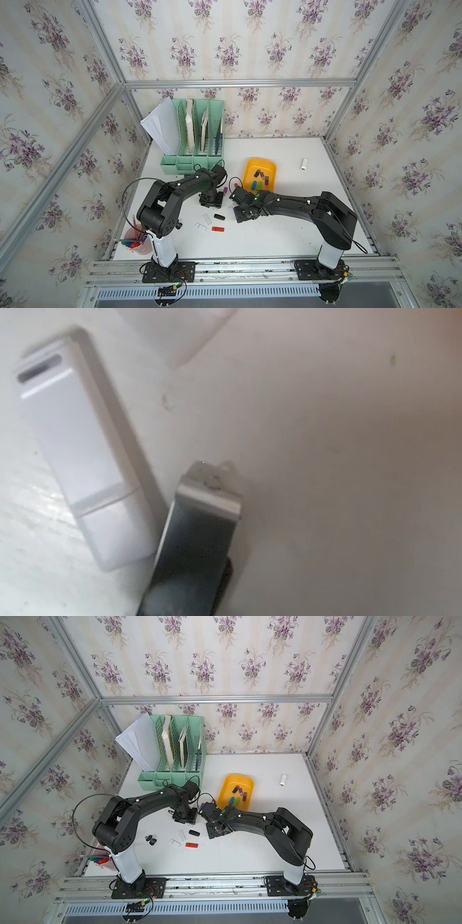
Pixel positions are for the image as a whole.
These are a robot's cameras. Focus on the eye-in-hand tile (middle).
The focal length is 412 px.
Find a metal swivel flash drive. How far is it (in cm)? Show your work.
Location: (183, 575)
Opposite edges: (153, 570), (225, 594)
Size in the image = √((225 - 153)² + (594 - 570)²) = 76 px
Real size ≈ 1.9 cm
Depth = focal length · real size / size in the image = 412 · 1.9 / 76 = 10.3 cm
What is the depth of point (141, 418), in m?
0.10
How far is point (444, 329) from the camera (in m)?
0.09
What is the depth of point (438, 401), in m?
0.10
